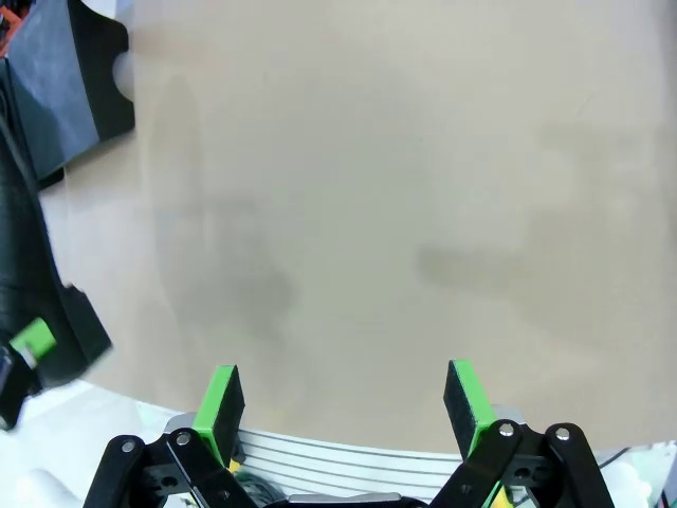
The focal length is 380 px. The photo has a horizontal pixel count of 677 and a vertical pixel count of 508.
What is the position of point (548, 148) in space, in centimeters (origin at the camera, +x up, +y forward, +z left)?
(8.8, 25.7, -16.3)

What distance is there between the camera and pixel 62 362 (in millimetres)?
277

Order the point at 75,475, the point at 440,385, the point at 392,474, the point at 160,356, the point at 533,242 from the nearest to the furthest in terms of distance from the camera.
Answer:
the point at 533,242, the point at 440,385, the point at 160,356, the point at 392,474, the point at 75,475

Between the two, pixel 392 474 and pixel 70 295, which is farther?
pixel 392 474

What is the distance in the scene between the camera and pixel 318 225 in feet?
1.151

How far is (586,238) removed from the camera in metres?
0.259

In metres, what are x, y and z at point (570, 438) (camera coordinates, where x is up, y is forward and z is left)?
(-0.047, 0.081, -0.061)

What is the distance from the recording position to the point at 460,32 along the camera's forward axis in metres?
0.262

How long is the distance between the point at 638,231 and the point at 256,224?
35.1 centimetres

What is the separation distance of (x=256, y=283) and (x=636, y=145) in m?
0.378

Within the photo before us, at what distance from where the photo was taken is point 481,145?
0.914ft

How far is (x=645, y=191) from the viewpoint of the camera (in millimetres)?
229

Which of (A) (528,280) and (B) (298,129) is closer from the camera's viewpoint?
(A) (528,280)

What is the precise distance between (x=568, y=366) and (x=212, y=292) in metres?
0.376

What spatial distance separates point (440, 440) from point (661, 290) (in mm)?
253

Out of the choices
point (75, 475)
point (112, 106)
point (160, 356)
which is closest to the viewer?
point (112, 106)

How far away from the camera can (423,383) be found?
342 millimetres

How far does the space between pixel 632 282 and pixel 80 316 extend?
1.604ft

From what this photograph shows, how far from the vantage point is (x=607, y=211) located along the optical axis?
24.7 cm

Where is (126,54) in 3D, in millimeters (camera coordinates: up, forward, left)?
(281, 408, 286)

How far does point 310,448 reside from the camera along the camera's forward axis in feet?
1.953

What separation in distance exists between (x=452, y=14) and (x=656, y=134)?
194 mm

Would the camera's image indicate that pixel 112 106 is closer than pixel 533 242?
No
